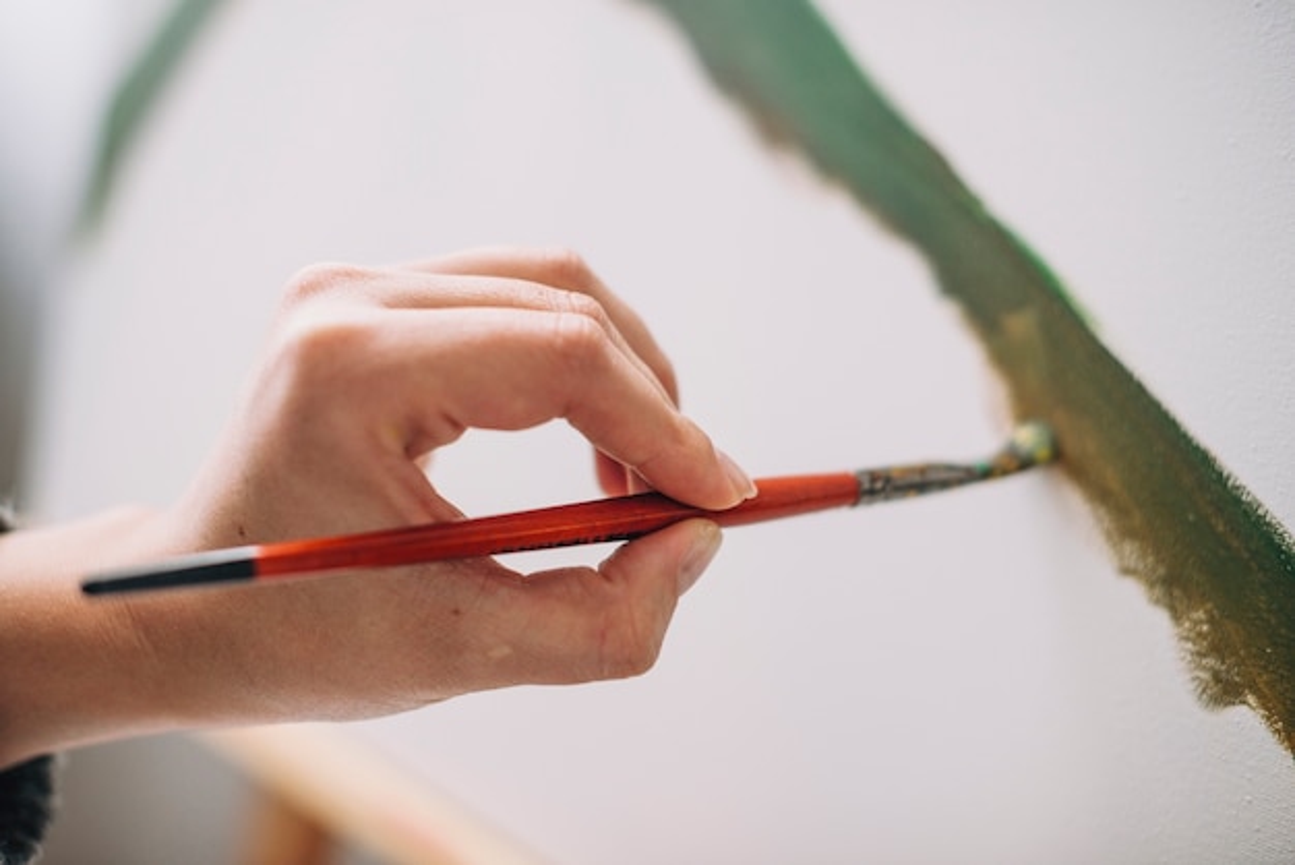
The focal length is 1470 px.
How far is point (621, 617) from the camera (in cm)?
28.7
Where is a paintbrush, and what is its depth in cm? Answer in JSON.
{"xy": [569, 522], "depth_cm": 27.3}
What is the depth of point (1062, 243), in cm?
33.3
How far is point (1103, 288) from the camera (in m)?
0.327
